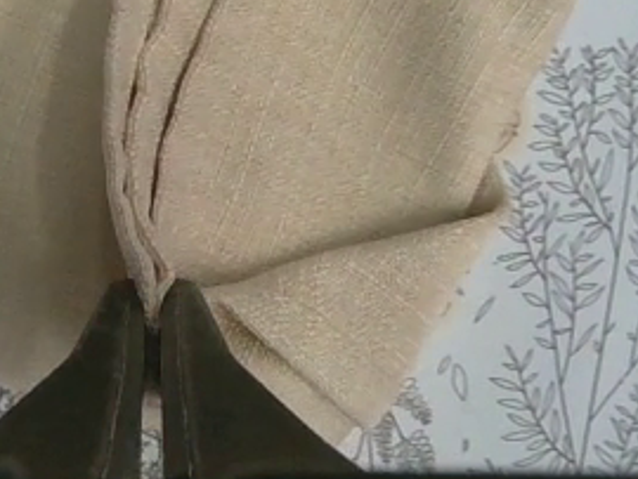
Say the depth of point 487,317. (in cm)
Roughly 22.7 cm from the viewpoint.
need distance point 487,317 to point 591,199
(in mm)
~37 mm
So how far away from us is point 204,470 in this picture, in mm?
That's 75 mm.
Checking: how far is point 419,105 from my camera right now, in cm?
Somewhere near 18.8 cm.
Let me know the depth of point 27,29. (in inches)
It's 6.6 in away.
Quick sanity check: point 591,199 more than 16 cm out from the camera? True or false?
true
